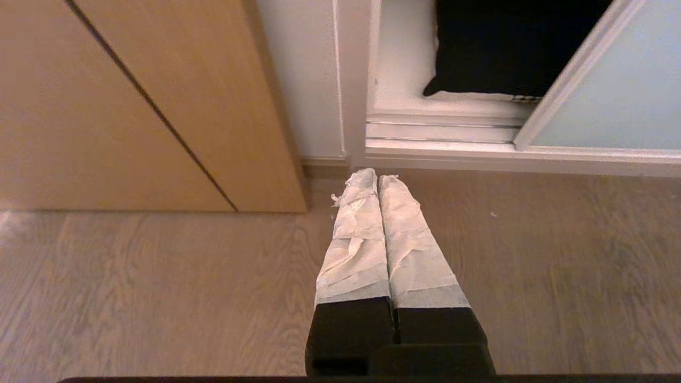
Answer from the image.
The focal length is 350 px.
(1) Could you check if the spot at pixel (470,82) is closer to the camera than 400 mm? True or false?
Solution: false
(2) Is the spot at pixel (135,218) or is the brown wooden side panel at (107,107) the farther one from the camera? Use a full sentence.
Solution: Of the spot at pixel (135,218) and the brown wooden side panel at (107,107), the one farther from the camera is the spot at pixel (135,218).
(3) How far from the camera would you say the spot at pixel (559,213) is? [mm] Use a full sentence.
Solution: Seen from the camera, the spot at pixel (559,213) lies at a depth of 751 mm.
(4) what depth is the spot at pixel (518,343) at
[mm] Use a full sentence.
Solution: In this image, the depth of the spot at pixel (518,343) is roughly 645 mm.
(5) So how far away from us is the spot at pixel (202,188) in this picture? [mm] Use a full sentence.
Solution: Along the camera's viewing axis, the spot at pixel (202,188) is 633 mm out.
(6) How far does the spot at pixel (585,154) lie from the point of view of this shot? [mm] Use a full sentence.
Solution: Seen from the camera, the spot at pixel (585,154) lies at a depth of 736 mm.
